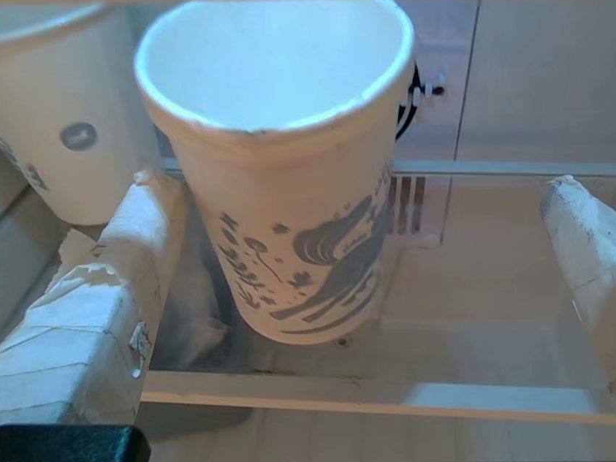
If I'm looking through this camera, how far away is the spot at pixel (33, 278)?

31.4 centimetres

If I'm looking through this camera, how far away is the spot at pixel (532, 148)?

29.6 centimetres

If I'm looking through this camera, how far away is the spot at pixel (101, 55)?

21.4 centimetres

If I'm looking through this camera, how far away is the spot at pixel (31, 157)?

23.8 centimetres

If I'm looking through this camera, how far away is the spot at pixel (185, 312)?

26.3 centimetres

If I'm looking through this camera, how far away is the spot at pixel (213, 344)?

26.7 centimetres

